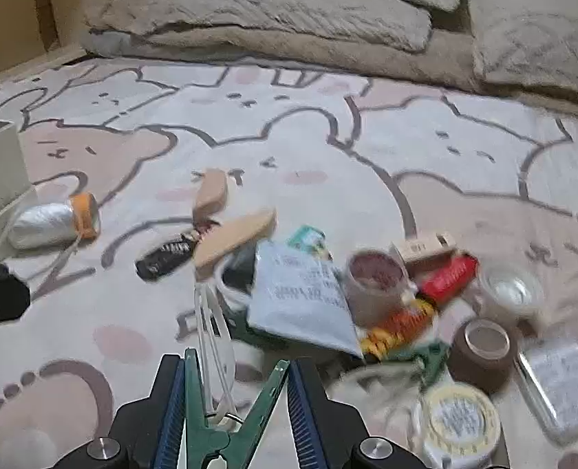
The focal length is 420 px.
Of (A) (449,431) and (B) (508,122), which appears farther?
(B) (508,122)

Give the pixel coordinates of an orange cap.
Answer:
(84, 216)

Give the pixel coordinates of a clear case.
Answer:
(569,390)

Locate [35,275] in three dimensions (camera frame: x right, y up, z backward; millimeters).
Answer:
(-216, -33, -317)

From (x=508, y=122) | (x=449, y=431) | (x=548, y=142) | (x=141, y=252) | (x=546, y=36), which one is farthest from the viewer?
(x=546, y=36)

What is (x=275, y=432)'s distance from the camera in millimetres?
207

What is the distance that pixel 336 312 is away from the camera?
0.803ft

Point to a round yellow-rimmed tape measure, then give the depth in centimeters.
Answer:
[459,424], 19.3 centimeters

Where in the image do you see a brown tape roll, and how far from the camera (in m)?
[483,352], 0.224 m

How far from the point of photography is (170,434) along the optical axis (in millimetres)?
83

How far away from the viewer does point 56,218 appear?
338mm

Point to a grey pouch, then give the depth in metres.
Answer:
(297, 297), 0.245 metres

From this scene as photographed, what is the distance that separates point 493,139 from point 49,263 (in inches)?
21.83

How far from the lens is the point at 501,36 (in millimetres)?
703

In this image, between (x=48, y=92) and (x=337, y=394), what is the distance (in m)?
0.841

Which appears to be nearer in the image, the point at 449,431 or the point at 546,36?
the point at 449,431

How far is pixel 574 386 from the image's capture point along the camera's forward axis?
21.6 cm

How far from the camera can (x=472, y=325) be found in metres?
0.242

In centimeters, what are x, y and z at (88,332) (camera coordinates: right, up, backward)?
(-13.8, -6.7, -26.6)

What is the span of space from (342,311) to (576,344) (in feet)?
0.584

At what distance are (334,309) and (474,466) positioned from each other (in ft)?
0.397

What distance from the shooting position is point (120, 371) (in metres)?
0.239

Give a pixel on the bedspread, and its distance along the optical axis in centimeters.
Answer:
(476,173), 45.7 centimeters
